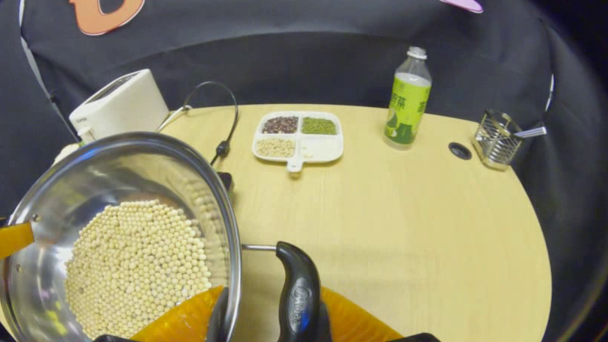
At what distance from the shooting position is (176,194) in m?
0.199

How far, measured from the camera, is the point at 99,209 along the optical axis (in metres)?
0.193

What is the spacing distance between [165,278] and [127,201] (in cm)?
10.9

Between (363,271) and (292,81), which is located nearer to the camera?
(363,271)

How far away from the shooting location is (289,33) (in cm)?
51.5

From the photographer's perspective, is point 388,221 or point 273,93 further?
point 273,93

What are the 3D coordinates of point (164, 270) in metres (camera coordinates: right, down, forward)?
(-0.119, 0.098, 0.166)

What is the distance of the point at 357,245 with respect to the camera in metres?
0.291

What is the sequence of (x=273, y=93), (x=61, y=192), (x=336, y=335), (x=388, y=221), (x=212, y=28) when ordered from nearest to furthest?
(x=336, y=335) → (x=61, y=192) → (x=388, y=221) → (x=212, y=28) → (x=273, y=93)

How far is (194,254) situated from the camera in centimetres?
17.7

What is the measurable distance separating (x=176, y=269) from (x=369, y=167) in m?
0.336

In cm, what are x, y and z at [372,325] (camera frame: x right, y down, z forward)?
(3.5, 7.6, 8.5)

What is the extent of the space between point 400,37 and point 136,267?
2.410ft

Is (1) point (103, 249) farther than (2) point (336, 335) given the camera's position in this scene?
Yes

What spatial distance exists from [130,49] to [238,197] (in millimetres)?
611

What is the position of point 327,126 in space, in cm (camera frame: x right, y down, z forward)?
(4.9, -10.0, 46.7)

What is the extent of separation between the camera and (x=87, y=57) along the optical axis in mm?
441

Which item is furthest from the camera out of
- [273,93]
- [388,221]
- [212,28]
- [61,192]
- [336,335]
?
[273,93]

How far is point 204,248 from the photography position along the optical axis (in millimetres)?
182

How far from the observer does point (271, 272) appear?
25.5 cm

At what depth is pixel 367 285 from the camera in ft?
0.817

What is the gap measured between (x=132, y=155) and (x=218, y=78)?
50.2 centimetres

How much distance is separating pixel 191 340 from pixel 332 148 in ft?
1.243
